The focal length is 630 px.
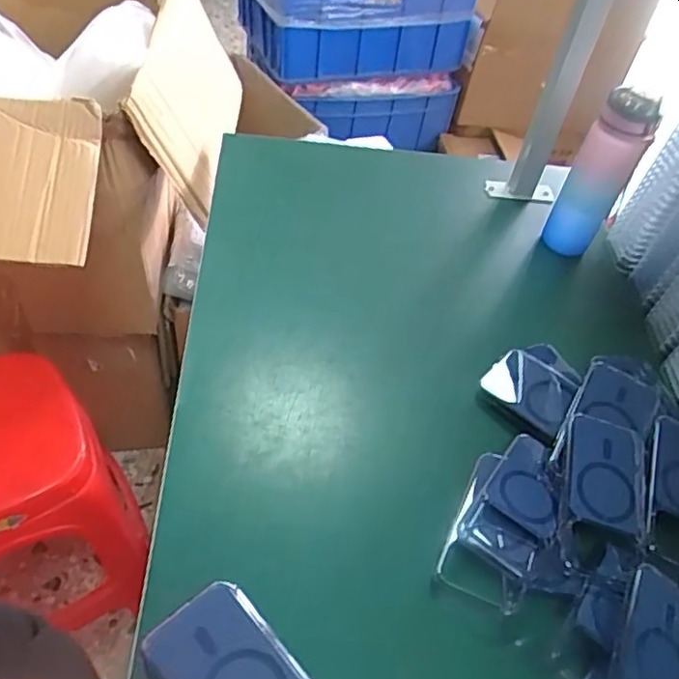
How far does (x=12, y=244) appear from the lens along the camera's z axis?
0.652m

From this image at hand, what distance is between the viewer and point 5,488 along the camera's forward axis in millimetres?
877

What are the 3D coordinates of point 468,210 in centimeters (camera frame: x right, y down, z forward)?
(19.1, -19.1, 92.8)

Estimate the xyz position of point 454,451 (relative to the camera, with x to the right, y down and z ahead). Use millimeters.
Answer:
(117, 114, 639)

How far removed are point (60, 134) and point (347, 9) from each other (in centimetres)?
121.0

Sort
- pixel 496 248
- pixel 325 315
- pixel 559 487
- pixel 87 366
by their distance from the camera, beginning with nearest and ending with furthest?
pixel 559 487 → pixel 325 315 → pixel 496 248 → pixel 87 366

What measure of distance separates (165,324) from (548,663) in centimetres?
85.0

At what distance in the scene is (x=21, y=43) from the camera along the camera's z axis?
97.0 centimetres

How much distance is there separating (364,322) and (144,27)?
0.560 meters

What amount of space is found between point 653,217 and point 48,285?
0.876 metres

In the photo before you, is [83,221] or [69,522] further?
[69,522]

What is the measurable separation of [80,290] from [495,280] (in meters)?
0.625

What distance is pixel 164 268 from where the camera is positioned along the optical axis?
1.071 meters

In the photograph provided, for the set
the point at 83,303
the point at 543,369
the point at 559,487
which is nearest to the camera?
the point at 559,487

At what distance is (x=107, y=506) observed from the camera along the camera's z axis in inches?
36.19

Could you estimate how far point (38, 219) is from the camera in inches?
27.01

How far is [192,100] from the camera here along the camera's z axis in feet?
4.303

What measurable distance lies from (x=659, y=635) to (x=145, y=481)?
1.093 metres

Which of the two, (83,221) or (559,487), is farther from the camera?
(83,221)

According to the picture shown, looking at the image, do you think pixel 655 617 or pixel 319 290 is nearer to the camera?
pixel 655 617

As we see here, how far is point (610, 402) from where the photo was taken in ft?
2.083

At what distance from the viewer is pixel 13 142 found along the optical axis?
28.08 inches

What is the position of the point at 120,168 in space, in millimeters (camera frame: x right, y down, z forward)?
(-297, -232, 850)
